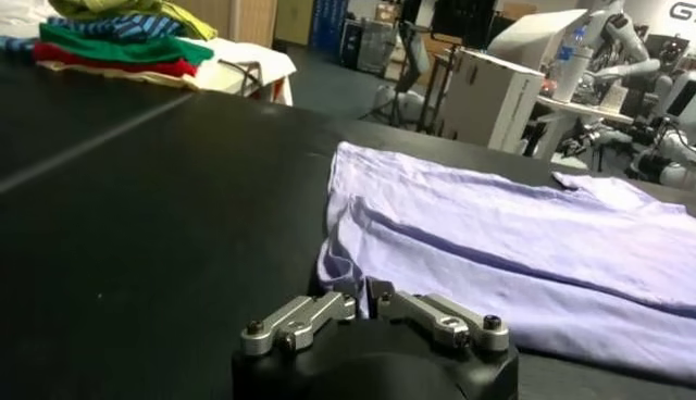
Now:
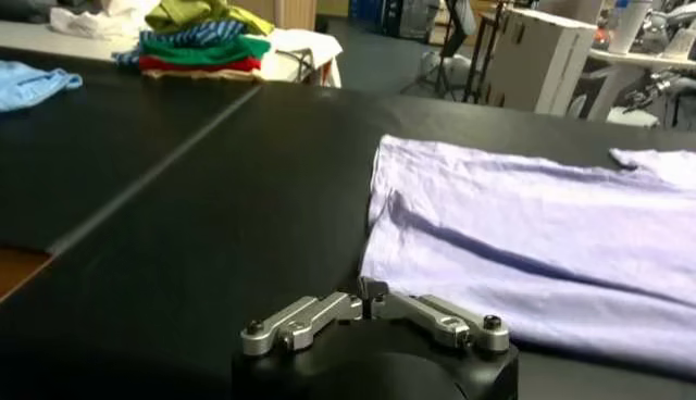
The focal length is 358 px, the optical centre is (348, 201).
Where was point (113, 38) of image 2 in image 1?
[14, 22]
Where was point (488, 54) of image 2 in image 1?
[441, 92]
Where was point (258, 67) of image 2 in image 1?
[191, 74]
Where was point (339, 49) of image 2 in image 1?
[293, 68]
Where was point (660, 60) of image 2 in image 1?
[596, 111]
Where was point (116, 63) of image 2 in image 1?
[3, 48]
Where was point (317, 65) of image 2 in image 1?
[265, 81]
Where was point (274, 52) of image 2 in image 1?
[216, 62]
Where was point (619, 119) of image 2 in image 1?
[558, 161]
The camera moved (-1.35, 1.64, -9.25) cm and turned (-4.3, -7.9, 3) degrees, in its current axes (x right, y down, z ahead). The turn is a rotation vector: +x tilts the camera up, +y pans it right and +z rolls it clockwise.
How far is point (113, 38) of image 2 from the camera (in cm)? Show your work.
Same point in image 1: (14, 22)
Lens distortion: small
Without the rotation = (14, 22) rotated by (4.3, 7.9, -3) degrees = (78, 25)
Disparity in x = 78 - 113 = -35 px
Pixels from centre = 78 - 348 = -270 px
Depth = (focal length * move right - pixels from centre * move ahead) / disparity = (358 * (-1.35) - (-270) * (-9.25)) / (-35) = (-483.3 - 2497.5) / (-35) = -2980.8 / (-35) = 85.2 cm
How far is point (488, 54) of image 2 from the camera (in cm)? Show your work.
Same point in image 1: (441, 92)
Lens distortion: small
Without the rotation = (441, 92) rotated by (4.3, 7.9, -3) degrees = (492, 49)
Disparity in y = 49 - 54 = -5 px, too small to triangulate
Estimated depth ~ 213.2 cm
